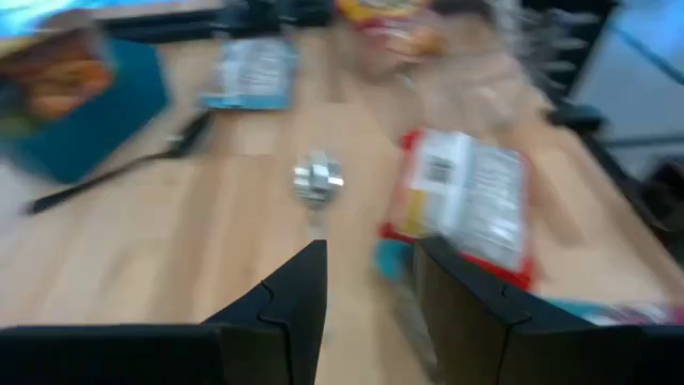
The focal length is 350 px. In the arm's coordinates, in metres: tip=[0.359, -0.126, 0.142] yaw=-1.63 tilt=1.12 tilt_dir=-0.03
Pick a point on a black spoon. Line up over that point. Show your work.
Black spoon: pixel (184, 140)
Where the gripper would land: below the image
Gap right in the image ~ -0.189 m
Gap up in the image ~ 0.234 m
Image right, in the arm's axes = (cos(yaw), sin(yaw)) = (cos(-1.63), sin(-1.63)) = (-0.059, -0.998)
Image up, in the arm's axes = (-sin(yaw), cos(yaw)) = (0.998, -0.059)
Move = gap right * image right + gap up * image up = -0.189 * (-0.059, -0.998) + 0.234 * (0.998, -0.059) = (0.245, 0.175) m
New position = tip + move = (0.359, -0.126) + (0.245, 0.175) = (0.604, 0.049) m
Length of the move = sqrt(0.245**2 + 0.175**2) = 0.301 m
Already lined up (within 0.02 m)? 0.301 >= 0.02, so no
